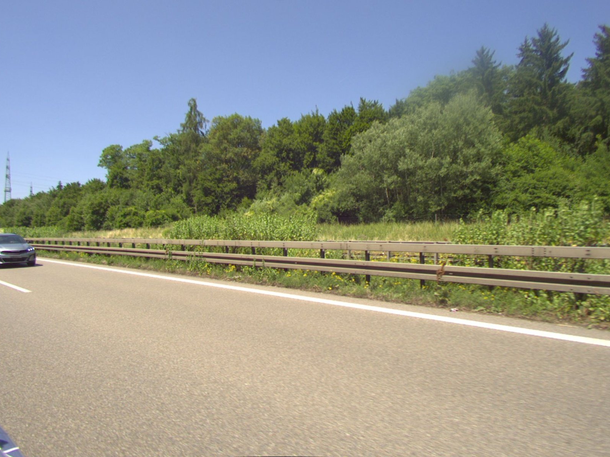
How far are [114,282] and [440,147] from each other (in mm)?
29795

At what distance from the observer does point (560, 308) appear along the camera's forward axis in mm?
6232

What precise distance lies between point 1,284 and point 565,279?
1398 centimetres

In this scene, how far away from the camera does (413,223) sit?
39.1 meters

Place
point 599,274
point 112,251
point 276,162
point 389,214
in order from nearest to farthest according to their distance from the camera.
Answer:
point 599,274 → point 112,251 → point 389,214 → point 276,162

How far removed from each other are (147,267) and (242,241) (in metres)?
5.10

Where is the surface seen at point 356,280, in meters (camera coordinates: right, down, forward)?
(1.21, 1.21, 9.11)

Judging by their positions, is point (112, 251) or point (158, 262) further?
point (112, 251)

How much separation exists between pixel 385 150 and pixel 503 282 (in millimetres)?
33833

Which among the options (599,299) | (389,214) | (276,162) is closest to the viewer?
(599,299)

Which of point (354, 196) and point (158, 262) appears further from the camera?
point (354, 196)

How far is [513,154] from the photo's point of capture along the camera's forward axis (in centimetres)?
3567

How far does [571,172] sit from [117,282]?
37.9 metres

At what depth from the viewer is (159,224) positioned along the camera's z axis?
230ft

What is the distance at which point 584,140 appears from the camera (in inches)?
1821

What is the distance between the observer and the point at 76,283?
10.9 metres

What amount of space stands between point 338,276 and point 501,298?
3.64 metres

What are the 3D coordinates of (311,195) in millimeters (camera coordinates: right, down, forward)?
(845, -4244, 50521)

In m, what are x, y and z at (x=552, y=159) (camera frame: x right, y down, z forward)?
(21.82, -5.96, 35.00)

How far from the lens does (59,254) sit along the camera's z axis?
22562 mm

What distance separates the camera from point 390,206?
41.3 metres

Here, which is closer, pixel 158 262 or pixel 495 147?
pixel 158 262

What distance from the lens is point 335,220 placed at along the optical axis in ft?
141
